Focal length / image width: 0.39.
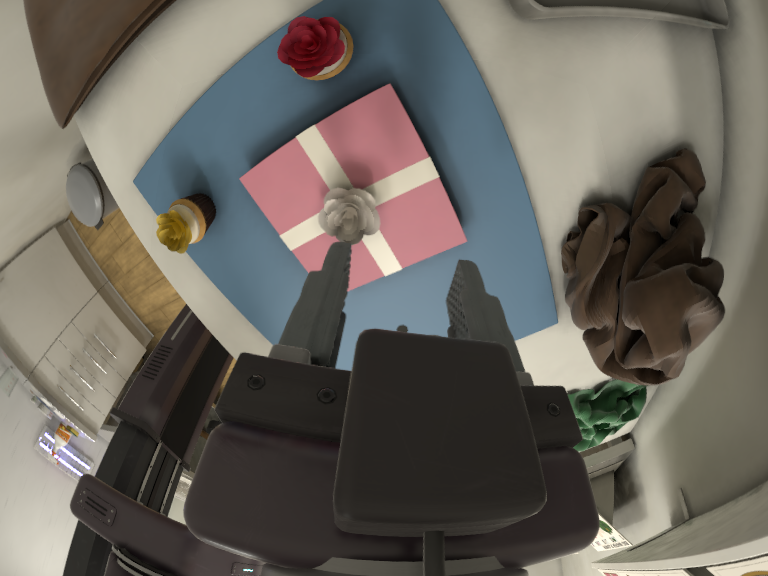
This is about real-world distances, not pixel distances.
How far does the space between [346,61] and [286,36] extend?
0.135 ft

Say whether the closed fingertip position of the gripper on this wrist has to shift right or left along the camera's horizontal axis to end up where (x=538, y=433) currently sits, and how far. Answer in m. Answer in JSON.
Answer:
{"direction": "right", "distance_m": 0.030}

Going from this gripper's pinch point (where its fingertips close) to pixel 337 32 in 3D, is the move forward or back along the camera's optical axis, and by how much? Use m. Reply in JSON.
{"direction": "back", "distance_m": 0.035}

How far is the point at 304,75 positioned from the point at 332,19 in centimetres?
3.8

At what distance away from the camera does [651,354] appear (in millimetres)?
167

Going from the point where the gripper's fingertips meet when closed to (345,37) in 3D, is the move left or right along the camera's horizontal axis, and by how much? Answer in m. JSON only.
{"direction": "left", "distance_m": 0.032}

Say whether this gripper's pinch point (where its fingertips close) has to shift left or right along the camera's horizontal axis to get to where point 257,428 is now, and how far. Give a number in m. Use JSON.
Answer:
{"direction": "left", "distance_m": 0.038}

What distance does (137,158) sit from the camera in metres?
0.21

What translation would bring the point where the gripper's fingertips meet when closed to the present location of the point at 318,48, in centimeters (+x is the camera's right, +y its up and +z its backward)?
(-4.6, 12.6, 3.1)

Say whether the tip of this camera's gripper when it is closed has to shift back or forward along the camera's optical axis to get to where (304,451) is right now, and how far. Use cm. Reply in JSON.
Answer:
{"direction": "back", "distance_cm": 10.4}

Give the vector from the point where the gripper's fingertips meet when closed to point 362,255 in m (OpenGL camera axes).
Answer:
(-0.027, 0.018, -0.081)

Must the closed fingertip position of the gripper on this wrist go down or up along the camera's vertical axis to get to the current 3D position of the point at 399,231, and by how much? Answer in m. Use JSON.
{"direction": "up", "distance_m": 0.035}

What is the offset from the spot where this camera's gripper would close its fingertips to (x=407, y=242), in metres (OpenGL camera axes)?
(0.009, 0.028, -0.073)

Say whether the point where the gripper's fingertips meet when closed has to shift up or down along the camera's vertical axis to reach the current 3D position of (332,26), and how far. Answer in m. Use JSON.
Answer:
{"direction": "up", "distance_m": 0.139}

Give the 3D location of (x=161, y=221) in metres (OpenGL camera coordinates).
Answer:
(-0.181, 0.054, -0.192)

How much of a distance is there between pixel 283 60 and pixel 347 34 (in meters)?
0.04

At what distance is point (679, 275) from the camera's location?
0.15m

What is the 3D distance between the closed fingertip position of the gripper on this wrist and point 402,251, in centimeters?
8.1

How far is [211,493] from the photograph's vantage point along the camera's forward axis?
41mm

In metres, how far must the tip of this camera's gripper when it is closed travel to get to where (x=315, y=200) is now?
0.10
